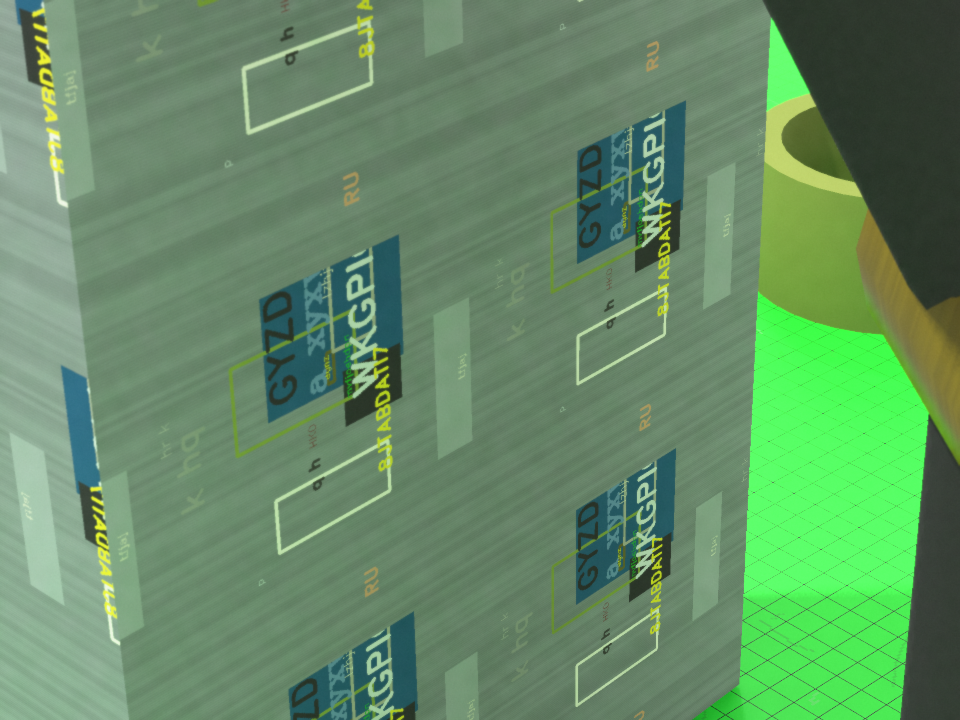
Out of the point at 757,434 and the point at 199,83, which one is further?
the point at 757,434

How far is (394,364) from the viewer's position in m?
0.419

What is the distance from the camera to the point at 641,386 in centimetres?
48.4

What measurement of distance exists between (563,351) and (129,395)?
0.116m

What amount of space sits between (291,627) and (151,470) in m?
0.056

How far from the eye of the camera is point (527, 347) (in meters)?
0.449

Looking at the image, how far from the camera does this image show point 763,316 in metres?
0.735

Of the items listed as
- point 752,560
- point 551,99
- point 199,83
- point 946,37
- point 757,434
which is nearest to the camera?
point 946,37

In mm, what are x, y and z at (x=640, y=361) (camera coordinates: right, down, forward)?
(35, 0, 480)

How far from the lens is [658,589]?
517 millimetres

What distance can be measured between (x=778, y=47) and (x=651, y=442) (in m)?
0.487

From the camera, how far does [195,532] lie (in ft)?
1.291

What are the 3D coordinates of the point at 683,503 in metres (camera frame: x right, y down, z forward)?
(0.047, 0.033, 0.513)

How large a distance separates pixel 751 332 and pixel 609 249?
0.065 m

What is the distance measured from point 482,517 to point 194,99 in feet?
0.427

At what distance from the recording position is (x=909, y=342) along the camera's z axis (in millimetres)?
359

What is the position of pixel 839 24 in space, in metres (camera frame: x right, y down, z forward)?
(0.051, -0.048, 0.316)

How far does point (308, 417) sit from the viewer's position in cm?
40.6

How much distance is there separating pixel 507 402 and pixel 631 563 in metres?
0.072

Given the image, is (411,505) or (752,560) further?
(752,560)

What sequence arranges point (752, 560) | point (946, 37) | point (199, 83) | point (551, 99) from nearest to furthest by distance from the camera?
point (946, 37), point (199, 83), point (551, 99), point (752, 560)

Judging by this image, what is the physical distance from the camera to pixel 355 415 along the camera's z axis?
1.364ft

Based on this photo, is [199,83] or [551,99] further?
[551,99]
